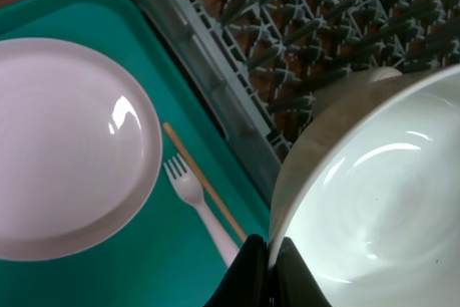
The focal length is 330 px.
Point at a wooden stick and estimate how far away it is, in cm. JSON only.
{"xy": [189, 160], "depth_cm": 33.7}
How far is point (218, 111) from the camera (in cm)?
31.4
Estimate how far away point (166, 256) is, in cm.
33.0
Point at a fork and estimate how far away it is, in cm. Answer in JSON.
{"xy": [184, 182], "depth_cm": 33.3}
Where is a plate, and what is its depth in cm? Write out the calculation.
Location: (55, 134)
Edge pixels: (55, 39), (55, 257)
Apparent span = 257 - 39 = 218 px
Real span ≈ 18.6 cm
Distance = focal length × real span / apparent span = 330 × 18.6 / 218 = 28.2 cm
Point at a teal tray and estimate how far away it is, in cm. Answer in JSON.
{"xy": [151, 272], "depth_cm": 32.4}
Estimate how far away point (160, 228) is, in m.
0.328
